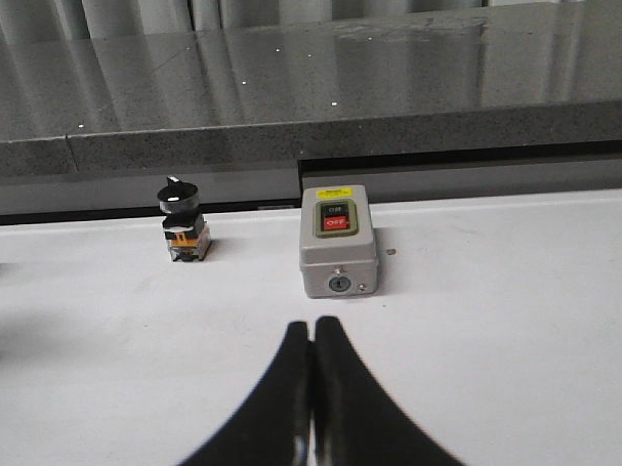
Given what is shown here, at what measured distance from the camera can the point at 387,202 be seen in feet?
1.724

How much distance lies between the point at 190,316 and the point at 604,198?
0.401 m

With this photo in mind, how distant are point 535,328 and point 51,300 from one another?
37.8 cm

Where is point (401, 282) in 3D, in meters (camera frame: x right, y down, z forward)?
(0.072, 0.039, 0.405)

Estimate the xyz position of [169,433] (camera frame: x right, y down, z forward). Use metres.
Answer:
(-0.083, 0.118, 0.303)

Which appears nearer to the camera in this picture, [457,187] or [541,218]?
[541,218]

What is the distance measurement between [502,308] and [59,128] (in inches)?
17.76

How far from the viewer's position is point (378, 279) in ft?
1.350

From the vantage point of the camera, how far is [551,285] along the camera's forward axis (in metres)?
0.386

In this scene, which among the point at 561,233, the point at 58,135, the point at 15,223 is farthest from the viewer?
the point at 15,223

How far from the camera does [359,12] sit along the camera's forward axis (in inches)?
41.29

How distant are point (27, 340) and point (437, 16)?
84.1 cm

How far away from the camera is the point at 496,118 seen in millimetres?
464

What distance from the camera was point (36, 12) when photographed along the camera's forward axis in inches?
42.15

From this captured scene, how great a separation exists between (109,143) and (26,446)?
0.286 metres

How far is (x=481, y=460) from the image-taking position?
0.271 metres

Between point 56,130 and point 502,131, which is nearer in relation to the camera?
point 502,131

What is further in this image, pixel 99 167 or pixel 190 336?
pixel 99 167

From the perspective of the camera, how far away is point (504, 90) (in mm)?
506

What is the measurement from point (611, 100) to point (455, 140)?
0.452 feet

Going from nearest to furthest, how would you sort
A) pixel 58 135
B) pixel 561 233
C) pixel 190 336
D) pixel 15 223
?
pixel 190 336
pixel 561 233
pixel 58 135
pixel 15 223

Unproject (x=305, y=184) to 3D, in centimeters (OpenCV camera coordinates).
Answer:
(-0.5, -5.0, 52.2)

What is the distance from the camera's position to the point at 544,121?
0.463 meters
